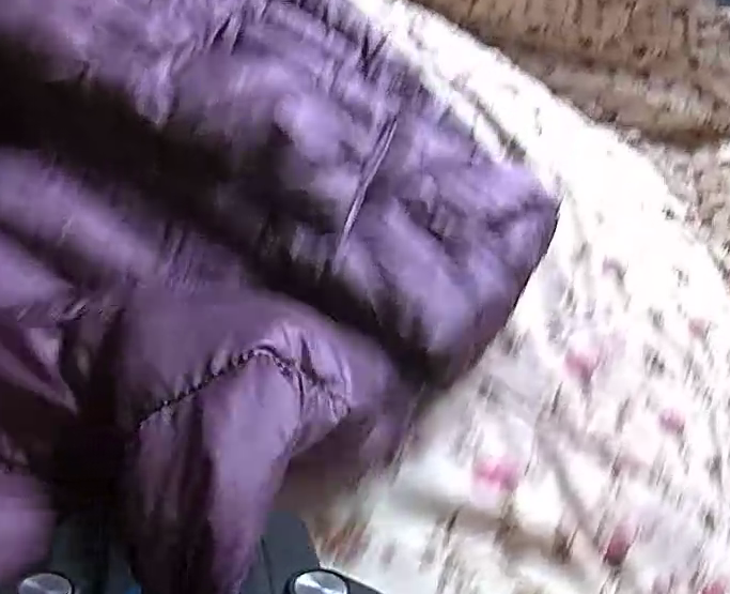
From the camera's point of view, is point (29,121) or point (707,409) farther away?

Point (707,409).

camera to point (43,208) distance pls

22.4 cm.

From where this photo was taken, how far away is point (72,118)?

24.5 cm.

Check which of point (501,2) and point (22,19) is farther from the camera.

Point (501,2).

Please report the distance between the lens and point (677,112).

94.3 cm.

